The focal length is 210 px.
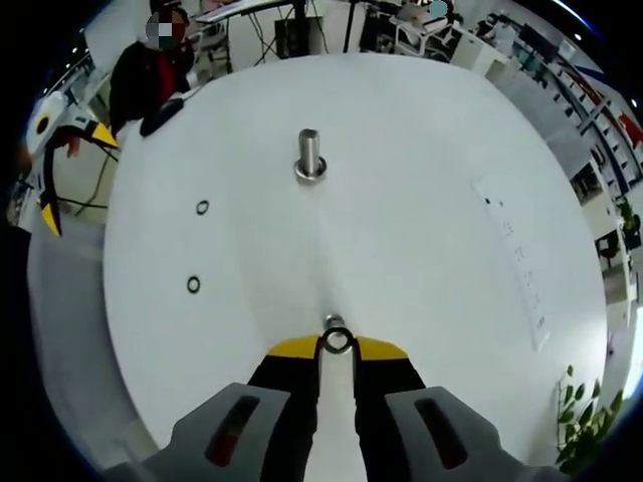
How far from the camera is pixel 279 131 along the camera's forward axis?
26.1 cm

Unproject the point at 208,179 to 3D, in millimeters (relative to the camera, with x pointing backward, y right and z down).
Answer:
(-231, -154, -85)

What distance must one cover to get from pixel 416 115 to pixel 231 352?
1.404 feet

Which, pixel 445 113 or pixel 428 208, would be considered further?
pixel 445 113

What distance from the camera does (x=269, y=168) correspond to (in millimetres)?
239

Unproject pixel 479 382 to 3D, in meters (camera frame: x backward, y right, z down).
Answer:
(-0.171, 0.184, 0.166)

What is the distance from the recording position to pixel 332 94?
0.975 ft

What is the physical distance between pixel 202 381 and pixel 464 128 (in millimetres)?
558

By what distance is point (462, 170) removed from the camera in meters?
0.264

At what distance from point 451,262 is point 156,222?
0.369 meters

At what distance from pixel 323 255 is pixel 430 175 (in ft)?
0.596

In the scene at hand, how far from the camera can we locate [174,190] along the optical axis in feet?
0.736

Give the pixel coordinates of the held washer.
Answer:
[338,342]

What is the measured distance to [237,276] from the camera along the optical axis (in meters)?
0.198

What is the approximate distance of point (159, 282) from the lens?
0.614 feet

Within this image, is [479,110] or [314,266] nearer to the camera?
[314,266]

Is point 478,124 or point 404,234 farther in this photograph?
point 478,124

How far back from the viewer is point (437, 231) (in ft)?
0.744
